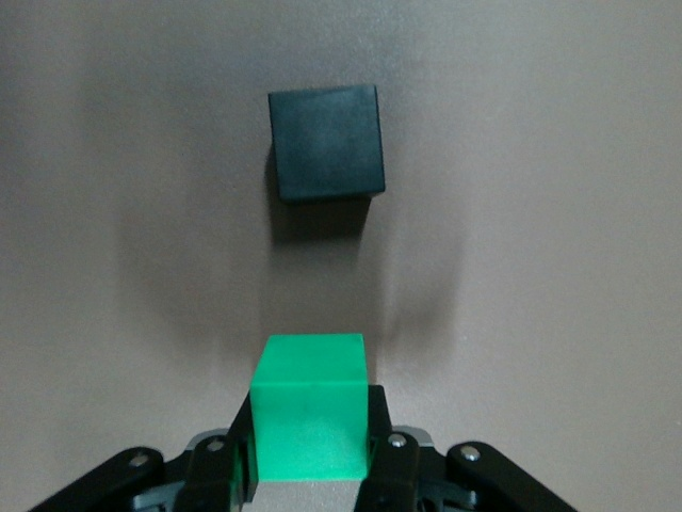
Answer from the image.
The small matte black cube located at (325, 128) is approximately 33mm in width.
